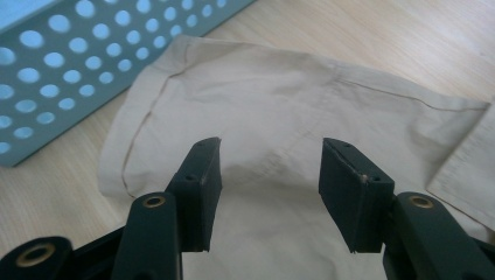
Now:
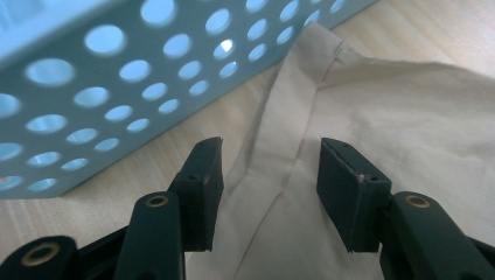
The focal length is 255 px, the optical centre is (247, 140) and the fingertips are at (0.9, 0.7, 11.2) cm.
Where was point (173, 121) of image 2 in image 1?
[97, 105]
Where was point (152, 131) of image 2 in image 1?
[81, 111]
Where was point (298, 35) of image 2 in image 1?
[169, 44]
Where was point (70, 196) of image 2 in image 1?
[23, 167]
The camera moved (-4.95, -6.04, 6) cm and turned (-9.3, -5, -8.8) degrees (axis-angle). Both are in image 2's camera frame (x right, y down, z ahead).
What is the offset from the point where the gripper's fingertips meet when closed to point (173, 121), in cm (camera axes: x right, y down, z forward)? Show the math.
Same point in image 1: (97, 105)
Lens distortion: small
With the camera's turn undone = (97, 105) rotated by (9.3, 5, 8.8) degrees = (130, 43)
Shift in y = 43 - 121 = -78 px
Pixels from centre = 43 - 140 = -97 px
Depth = (focal length * move down - pixels from centre * move ahead) / shift = (255 * (-6.04) - (-97) * 6) / (-78) = (-1540.2 - (-582)) / (-78) = -958.2 / (-78) = 12.3 cm
Right of the camera = (x - centre x) * depth / focal length = (173 - 247) * 12.3 / 255 = -3.6 cm
Down from the camera = (y - centre y) * depth / focal length = (121 - 140) * 12.3 / 255 = -0.9 cm
Offset = (right, down, depth) - fingertips = (-3.6, -0.9, 12.3) - (0.9, 0.7, 11.2) = (-4.5, -1.6, 1.1) cm
Between the fingers? no
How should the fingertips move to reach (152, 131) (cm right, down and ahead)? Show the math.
Same point in image 1: (81, 111)
Lens distortion: small
With the camera's turn undone = (81, 111) rotated by (9.3, 5, 8.8) degrees = (115, 47)
Shift in y = 47 - 131 = -84 px
Pixels from centre = 47 - 140 = -93 px
Depth = (focal length * move down - pixels from centre * move ahead) / shift = (255 * (-6.04) - (-93) * 6) / (-84) = (-1540.2 - (-558)) / (-84) = -982.2 / (-84) = 11.7 cm
Right of the camera = (x - centre x) * depth / focal length = (152 - 247) * 11.7 / 255 = -4.4 cm
Down from the camera = (y - centre y) * depth / focal length = (131 - 140) * 11.7 / 255 = -0.4 cm
Offset = (right, down, depth) - fingertips = (-4.4, -0.4, 11.7) - (0.9, 0.7, 11.2) = (-5.3, -1.1, 0.5) cm
Between the fingers? no
